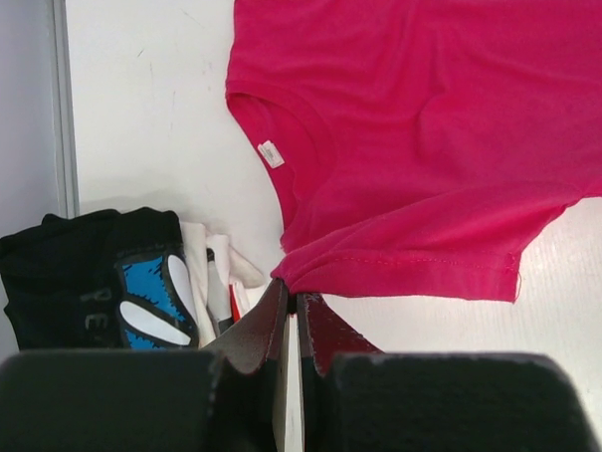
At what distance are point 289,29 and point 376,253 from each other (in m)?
0.365

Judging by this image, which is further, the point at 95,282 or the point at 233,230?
the point at 233,230

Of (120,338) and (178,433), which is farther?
(120,338)

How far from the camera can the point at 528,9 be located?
38.6 cm

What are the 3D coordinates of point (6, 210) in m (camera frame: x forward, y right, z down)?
(0.478, -0.367, -0.019)

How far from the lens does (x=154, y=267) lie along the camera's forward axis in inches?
14.98

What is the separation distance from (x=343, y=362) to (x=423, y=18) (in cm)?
45.3

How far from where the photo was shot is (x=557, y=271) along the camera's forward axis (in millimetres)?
368

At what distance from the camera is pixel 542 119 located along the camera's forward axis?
0.370m

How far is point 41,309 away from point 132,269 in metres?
0.110

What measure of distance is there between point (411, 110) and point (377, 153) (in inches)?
2.22

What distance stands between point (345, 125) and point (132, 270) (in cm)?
26.4

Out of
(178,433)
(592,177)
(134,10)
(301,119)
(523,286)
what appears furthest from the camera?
(134,10)

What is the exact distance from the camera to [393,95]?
1.336 ft

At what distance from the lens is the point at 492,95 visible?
0.386 meters

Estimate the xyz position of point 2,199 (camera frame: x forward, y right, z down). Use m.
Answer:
(0.475, -0.369, -0.033)

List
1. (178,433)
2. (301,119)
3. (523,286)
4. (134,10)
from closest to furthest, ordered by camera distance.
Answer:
(178,433) < (523,286) < (301,119) < (134,10)

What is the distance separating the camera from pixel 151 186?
469mm

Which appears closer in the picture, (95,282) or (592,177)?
(592,177)

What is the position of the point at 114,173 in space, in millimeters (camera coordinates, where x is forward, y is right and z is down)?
(483, -231, -65)

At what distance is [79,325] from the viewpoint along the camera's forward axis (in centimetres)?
39.4

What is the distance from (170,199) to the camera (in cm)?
46.2

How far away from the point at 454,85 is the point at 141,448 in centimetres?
43.2
